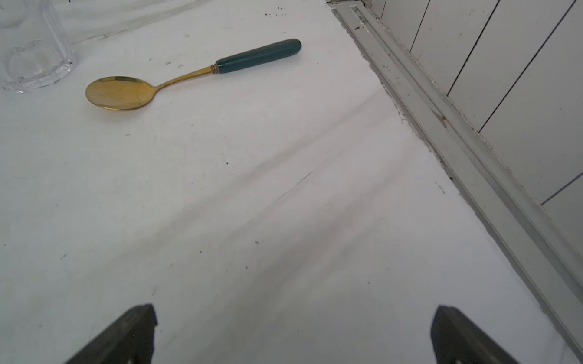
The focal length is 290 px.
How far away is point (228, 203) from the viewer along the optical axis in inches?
7.51

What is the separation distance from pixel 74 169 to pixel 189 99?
0.093m

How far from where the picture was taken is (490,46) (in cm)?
25.9

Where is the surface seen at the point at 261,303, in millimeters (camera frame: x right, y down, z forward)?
(-16, 59, 160)

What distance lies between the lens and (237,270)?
16.9 centimetres

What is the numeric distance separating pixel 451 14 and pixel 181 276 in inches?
13.22

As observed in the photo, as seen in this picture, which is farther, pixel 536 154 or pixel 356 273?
pixel 536 154

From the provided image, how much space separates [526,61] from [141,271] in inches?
12.57

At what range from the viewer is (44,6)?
0.220 metres

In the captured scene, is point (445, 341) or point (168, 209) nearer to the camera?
point (445, 341)

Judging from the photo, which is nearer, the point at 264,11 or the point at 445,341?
the point at 445,341

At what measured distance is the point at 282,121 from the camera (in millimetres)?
232

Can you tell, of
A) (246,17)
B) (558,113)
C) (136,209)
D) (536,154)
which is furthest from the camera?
(246,17)

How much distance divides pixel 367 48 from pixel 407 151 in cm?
16.0

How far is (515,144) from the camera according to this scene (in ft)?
0.844

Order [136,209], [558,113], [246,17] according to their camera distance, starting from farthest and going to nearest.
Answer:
[246,17] > [558,113] > [136,209]

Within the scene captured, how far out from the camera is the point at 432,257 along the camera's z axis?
17.7 cm

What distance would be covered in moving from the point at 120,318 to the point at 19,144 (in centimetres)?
20.4

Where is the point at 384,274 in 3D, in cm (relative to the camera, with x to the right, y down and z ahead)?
(5.3, 4.9, 17.0)

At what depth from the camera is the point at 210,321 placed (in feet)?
0.507

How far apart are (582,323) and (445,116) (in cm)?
17.5

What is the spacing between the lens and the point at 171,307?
0.517 ft

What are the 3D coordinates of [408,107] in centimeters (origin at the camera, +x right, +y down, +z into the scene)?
(11.7, -7.0, 28.4)
